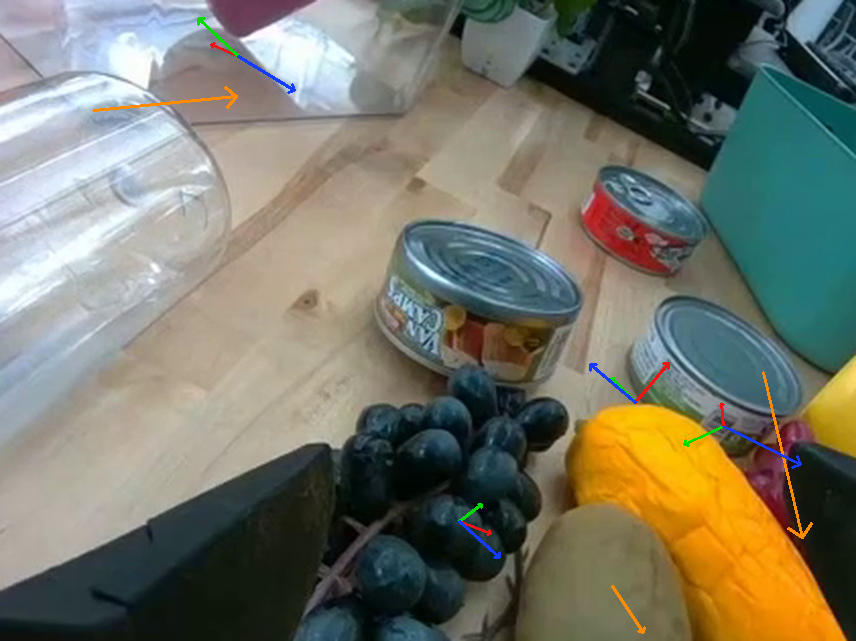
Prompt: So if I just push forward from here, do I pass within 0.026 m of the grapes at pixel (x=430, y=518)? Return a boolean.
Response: False

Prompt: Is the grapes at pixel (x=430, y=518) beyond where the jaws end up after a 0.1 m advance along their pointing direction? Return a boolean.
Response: False

